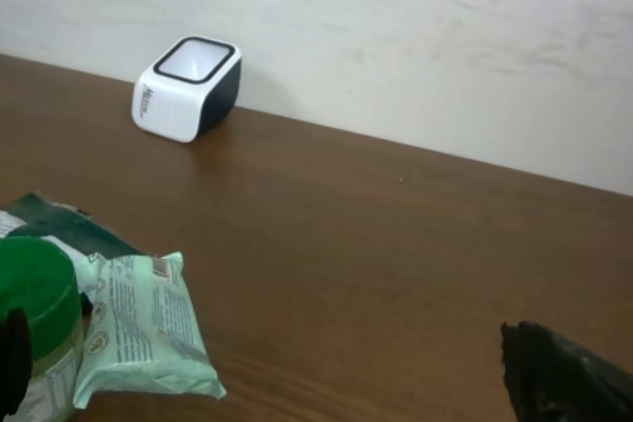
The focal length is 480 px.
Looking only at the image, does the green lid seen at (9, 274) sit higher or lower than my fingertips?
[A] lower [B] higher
[B]
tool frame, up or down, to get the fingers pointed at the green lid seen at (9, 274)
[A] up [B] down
[B]
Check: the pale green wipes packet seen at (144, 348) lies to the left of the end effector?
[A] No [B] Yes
[B]
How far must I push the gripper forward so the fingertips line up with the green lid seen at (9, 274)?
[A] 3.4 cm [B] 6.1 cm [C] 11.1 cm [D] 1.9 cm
[C]
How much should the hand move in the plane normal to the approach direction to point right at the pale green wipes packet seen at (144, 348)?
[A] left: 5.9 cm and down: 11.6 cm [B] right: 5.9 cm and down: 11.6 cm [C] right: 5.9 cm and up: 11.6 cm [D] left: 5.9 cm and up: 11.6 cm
[A]
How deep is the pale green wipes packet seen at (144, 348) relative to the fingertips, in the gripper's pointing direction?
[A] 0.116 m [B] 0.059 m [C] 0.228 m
[A]
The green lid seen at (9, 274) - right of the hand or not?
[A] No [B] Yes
[A]
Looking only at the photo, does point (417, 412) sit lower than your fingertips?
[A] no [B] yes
[B]
